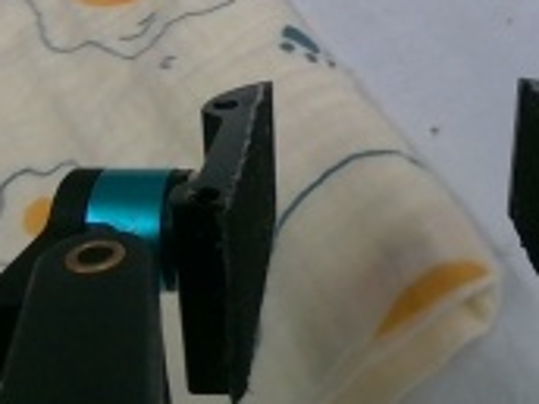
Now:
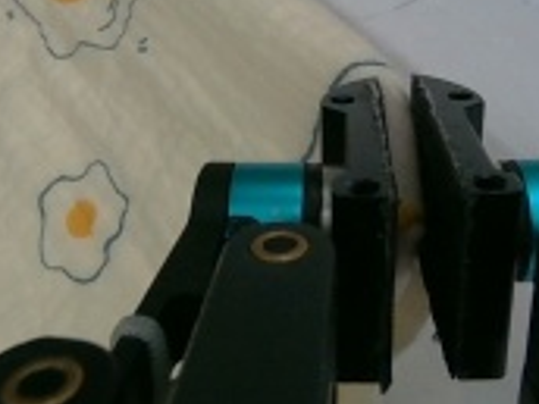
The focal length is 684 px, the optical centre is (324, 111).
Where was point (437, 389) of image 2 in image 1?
out of view
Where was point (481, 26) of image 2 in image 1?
out of view
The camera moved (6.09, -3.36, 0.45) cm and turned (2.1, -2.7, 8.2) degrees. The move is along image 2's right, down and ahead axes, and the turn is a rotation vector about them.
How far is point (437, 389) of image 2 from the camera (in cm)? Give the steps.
In image 1: out of view, so can't triangulate
Estimated depth ≈ 12.8 cm
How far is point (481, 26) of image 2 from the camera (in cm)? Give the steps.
In image 1: out of view, so can't triangulate
Estimated depth ≈ 16.4 cm
